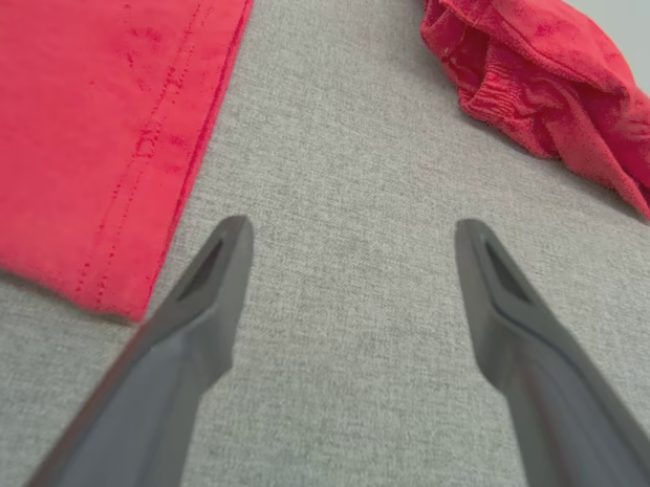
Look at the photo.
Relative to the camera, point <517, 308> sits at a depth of 3.3 inches.
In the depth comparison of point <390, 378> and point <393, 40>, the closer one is point <390, 378>.
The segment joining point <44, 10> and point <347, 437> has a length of 6.8 inches.
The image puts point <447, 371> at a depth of 6.6 inches.
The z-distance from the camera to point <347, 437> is 5.7 inches.
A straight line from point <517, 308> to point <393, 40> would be 8.3 inches long.
